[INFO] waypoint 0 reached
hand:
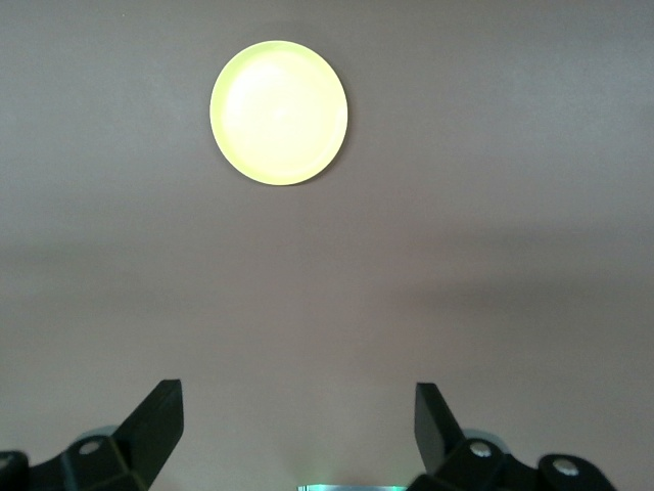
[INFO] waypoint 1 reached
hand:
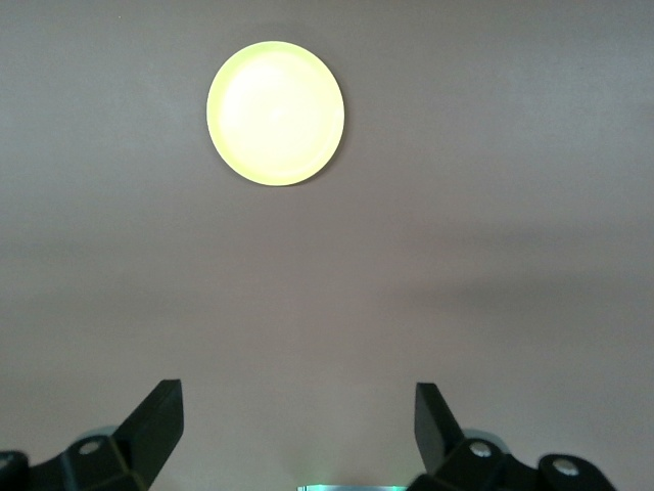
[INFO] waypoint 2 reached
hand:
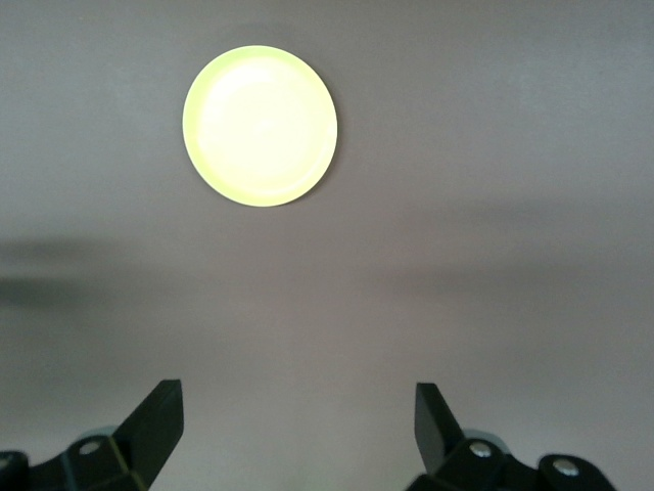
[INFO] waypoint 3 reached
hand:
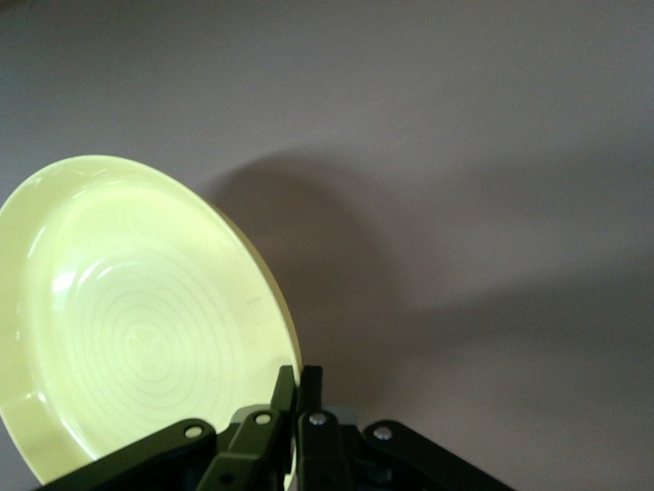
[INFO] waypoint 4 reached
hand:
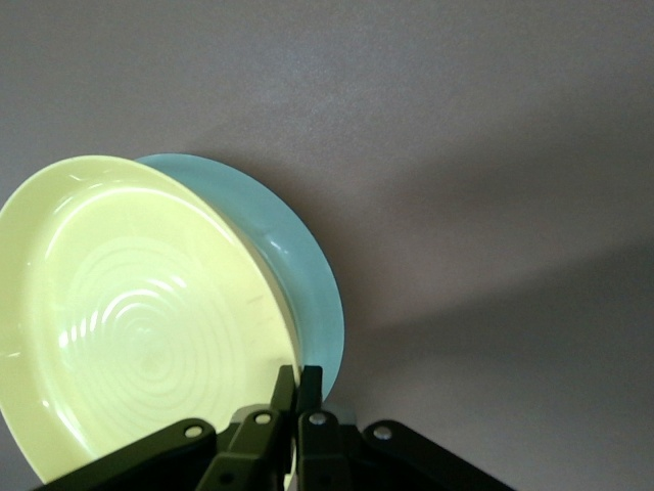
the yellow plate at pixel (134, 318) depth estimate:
0.18 m
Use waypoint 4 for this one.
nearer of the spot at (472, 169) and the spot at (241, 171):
The spot at (472, 169)
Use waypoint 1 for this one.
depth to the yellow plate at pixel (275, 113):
0.54 m
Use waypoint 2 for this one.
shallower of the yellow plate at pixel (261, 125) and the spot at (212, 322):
The yellow plate at pixel (261, 125)
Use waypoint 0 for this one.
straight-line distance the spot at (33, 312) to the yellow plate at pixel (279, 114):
0.51 m
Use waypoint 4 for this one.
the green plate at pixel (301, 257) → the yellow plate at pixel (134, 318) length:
0.08 m
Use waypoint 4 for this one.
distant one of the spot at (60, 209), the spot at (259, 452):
The spot at (60, 209)
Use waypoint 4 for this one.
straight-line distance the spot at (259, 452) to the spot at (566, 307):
0.14 m
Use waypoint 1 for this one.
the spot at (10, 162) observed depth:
0.57 m
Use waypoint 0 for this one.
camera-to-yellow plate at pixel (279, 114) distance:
0.54 m
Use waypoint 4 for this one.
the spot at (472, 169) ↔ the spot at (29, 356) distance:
0.23 m
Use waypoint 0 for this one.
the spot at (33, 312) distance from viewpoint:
0.63 m
